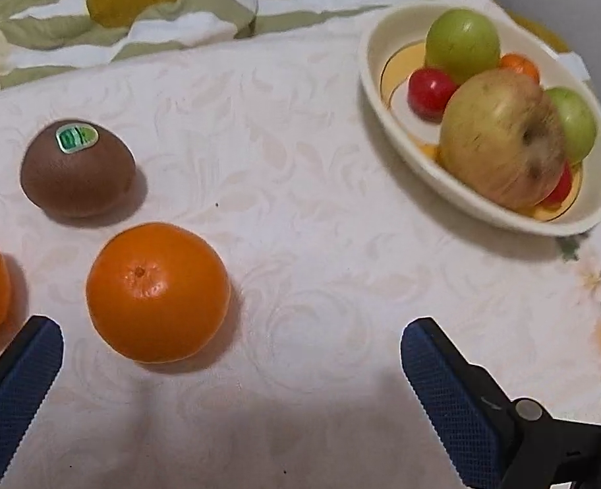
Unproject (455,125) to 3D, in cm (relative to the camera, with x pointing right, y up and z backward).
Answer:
(7.7, 5.5, -18.1)

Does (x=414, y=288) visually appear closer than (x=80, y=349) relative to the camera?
No

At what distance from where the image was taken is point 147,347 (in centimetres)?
14.1

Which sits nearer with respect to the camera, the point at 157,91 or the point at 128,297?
the point at 128,297

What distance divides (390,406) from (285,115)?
0.17m

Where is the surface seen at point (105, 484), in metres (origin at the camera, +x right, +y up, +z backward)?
(-0.080, -0.110, -0.142)

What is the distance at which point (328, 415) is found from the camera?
0.17 meters

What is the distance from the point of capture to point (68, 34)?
0.50m

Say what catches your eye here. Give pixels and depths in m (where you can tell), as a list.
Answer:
- big yellowish apple (501, 137): 0.165 m
- green sticker (76, 138): 0.169 m
- white embossed tablecloth (294, 220): 0.208 m
- cream oval bowl (373, 68)

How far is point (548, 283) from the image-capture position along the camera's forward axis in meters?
0.21

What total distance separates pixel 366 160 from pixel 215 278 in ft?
0.40

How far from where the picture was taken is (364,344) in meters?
0.18

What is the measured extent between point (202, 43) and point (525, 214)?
0.43 m

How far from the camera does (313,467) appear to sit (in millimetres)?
158

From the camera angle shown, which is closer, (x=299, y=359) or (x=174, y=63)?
(x=299, y=359)

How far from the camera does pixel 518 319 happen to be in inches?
7.76

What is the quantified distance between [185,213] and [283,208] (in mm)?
51

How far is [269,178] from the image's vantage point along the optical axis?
0.712ft
